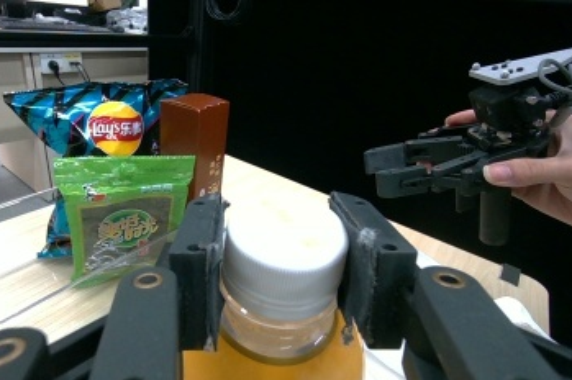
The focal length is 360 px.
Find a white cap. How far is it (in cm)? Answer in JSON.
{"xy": [287, 241], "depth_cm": 8.2}
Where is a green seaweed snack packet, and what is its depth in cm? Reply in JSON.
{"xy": [123, 192], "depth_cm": 30.7}
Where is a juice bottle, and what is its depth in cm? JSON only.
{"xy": [289, 351], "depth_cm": 8.3}
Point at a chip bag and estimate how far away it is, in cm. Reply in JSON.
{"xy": [92, 118], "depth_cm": 34.0}
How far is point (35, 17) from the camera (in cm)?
167.7
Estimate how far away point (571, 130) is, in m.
0.274
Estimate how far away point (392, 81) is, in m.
1.109
